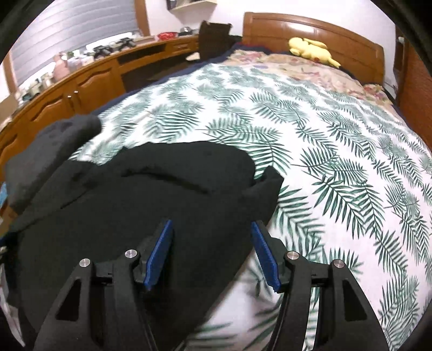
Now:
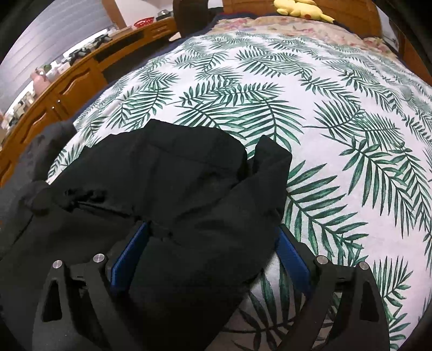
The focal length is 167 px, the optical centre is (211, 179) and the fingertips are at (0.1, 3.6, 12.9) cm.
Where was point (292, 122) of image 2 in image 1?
[284, 160]
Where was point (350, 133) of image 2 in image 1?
[322, 171]
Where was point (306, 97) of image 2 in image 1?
[297, 143]
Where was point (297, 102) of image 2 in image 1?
[290, 146]
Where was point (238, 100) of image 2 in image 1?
[249, 138]
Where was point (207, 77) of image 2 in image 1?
[227, 113]
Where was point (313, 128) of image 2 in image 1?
[297, 166]
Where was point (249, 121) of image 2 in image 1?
[256, 155]
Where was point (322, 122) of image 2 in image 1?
[304, 163]
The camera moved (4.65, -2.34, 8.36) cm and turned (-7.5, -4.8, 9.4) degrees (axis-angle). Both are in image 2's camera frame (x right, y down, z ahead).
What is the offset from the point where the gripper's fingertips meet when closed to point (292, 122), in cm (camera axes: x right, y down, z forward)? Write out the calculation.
In image 1: (284, 160)
Lens distortion: too large to triangulate
Estimated depth ≈ 16.2 cm
Right of the camera ≈ 9.0 cm
Down from the camera ≈ -6.3 cm
Offset = (right, down, depth) - fingertips = (9.0, -6.3, 16.2) - (0.1, 3.6, 12.9) = (8.9, -9.9, 3.3) cm
Is that point where the fingertips would close? no
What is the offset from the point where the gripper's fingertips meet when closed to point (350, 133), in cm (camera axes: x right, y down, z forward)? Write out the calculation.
In image 1: (322, 171)
Lens distortion: too large to triangulate
Estimated depth ≈ 13.4 cm
Right of the camera ≈ 15.8 cm
Down from the camera ≈ -5.2 cm
Offset = (right, down, depth) - fingertips = (15.8, -5.2, 13.4) - (0.1, 3.6, 12.9) = (15.7, -8.8, 0.5) cm
Is that point where the fingertips would close? no
